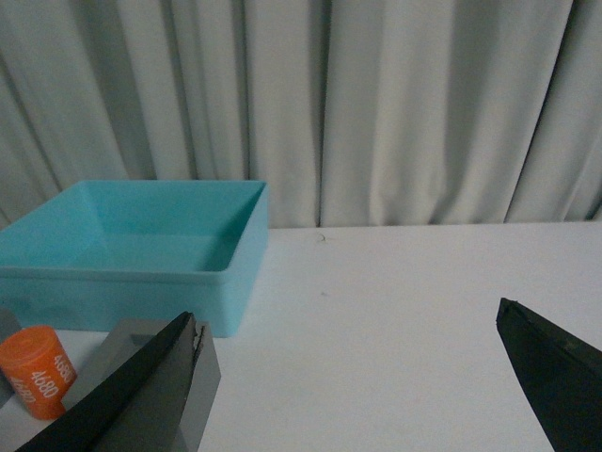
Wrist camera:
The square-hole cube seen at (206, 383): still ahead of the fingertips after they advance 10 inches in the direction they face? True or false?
False.
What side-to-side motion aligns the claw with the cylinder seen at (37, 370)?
9.6 inches to the left.
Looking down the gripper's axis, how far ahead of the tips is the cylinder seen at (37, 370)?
5.8 inches.
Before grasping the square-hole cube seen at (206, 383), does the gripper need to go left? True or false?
True.
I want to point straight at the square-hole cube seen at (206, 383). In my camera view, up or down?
Down.
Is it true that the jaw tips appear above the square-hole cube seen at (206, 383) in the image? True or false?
True.
